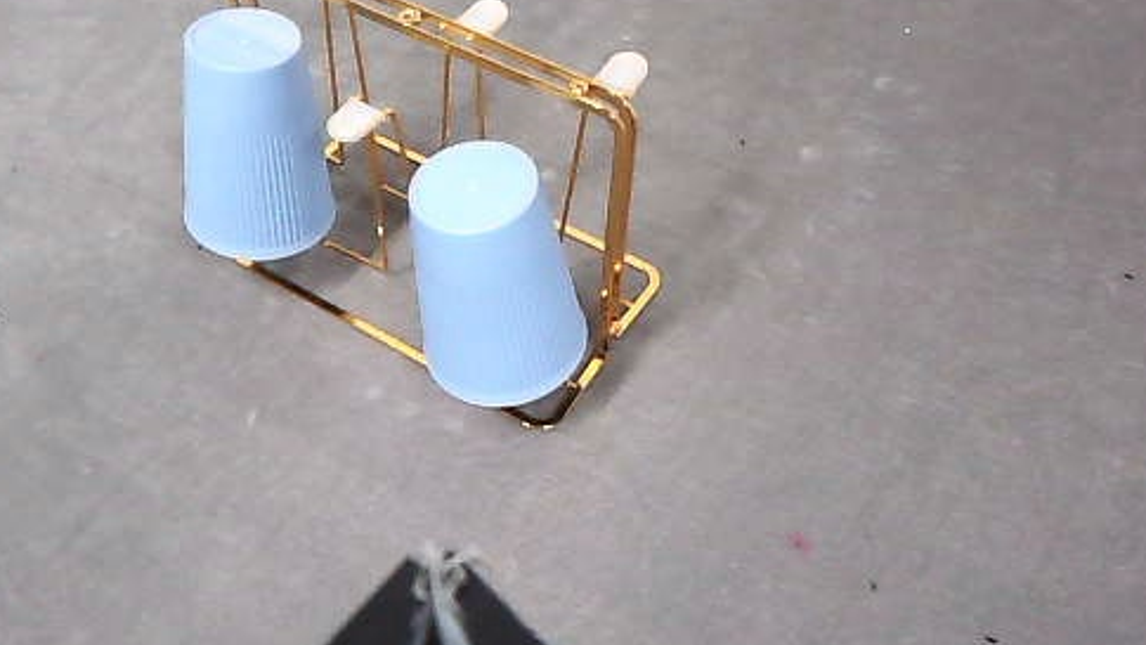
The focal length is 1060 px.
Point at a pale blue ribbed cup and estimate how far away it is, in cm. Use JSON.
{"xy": [261, 202], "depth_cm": 51.3}
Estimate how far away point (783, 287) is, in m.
0.588
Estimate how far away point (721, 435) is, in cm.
53.8
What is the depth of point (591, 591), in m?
0.494
